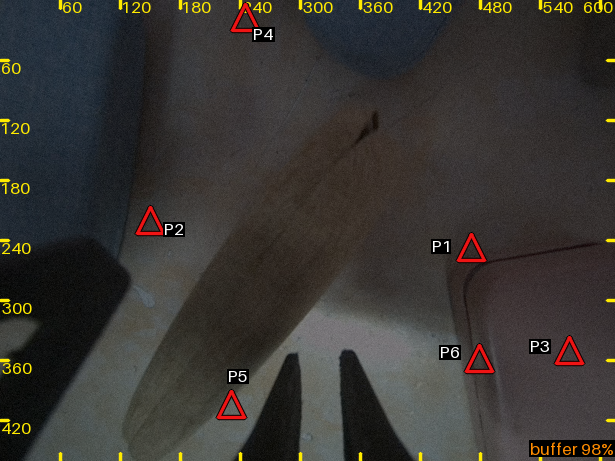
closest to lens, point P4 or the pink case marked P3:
the pink case marked P3
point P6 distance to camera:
0.109 m
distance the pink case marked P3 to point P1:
0.051 m
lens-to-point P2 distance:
0.161 m
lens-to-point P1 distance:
0.128 m
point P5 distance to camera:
0.162 m
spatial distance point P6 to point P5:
0.141 m
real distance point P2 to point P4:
0.121 m
